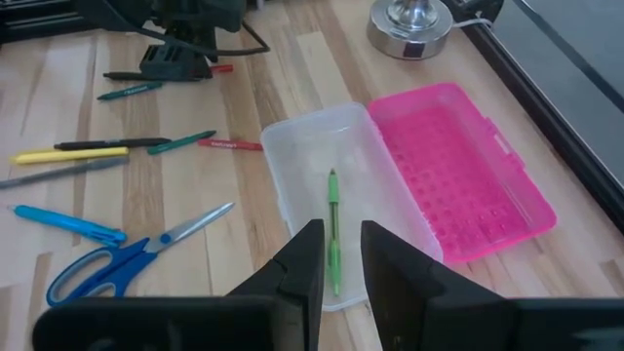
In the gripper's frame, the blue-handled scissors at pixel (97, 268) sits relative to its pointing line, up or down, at 146mm down.
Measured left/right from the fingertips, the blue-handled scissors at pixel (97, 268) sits 235mm to the left.
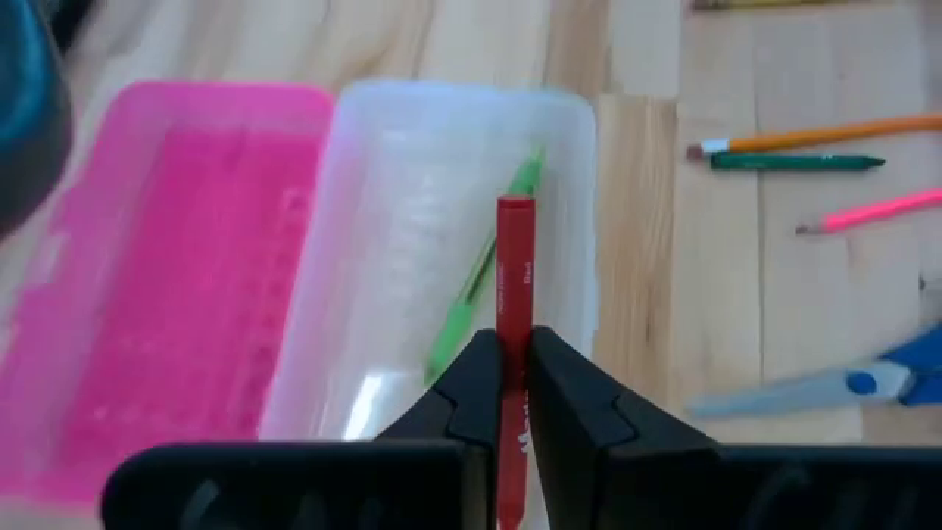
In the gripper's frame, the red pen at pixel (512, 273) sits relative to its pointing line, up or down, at 24mm up.
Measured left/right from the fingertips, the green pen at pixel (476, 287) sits 10mm to the left.
